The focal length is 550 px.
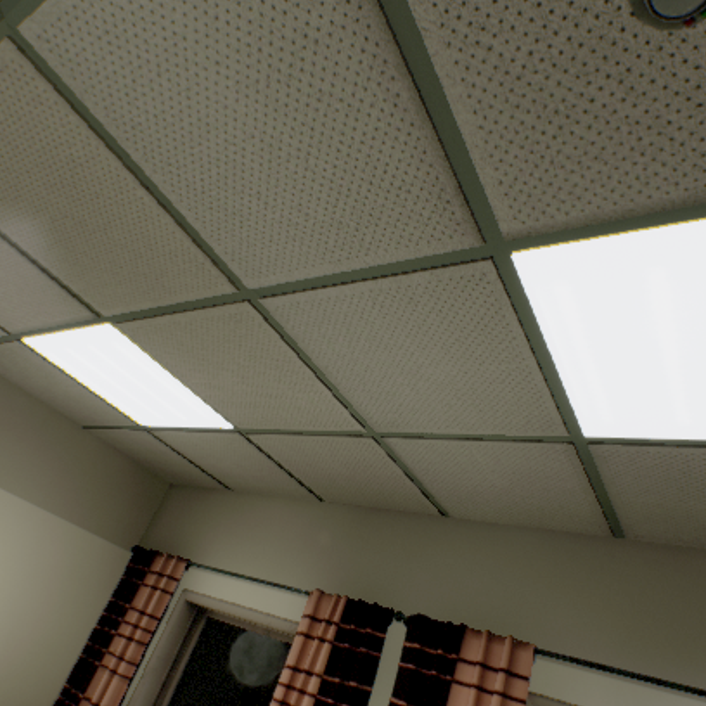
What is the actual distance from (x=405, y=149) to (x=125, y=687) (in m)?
4.02

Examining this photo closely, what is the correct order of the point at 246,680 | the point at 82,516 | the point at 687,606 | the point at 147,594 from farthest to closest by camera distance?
the point at 82,516, the point at 147,594, the point at 246,680, the point at 687,606

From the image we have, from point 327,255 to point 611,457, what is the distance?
139cm

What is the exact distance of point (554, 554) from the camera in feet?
9.45

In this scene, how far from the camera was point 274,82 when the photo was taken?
1.42 metres

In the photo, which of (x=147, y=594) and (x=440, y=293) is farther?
(x=147, y=594)

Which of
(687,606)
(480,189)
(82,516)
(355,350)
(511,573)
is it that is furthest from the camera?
(82,516)

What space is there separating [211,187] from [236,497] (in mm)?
3266

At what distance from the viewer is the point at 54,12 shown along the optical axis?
58.9 inches

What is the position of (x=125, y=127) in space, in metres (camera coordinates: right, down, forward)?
(-0.65, -0.63, 1.71)

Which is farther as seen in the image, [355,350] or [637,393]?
[355,350]

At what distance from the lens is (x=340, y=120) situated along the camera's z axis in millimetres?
1436

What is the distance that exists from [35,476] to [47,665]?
148 centimetres

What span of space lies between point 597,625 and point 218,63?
2765mm

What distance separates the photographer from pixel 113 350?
3027mm

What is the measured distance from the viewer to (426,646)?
9.09 feet

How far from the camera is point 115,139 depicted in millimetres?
1784

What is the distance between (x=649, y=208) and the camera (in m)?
1.32

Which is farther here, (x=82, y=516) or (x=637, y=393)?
(x=82, y=516)

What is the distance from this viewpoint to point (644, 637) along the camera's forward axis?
2411mm

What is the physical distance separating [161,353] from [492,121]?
81.7 inches

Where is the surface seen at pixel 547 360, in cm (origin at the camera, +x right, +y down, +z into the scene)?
(66, 4, 187)

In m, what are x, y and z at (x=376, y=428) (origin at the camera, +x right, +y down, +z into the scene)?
(0.12, 0.38, 2.69)
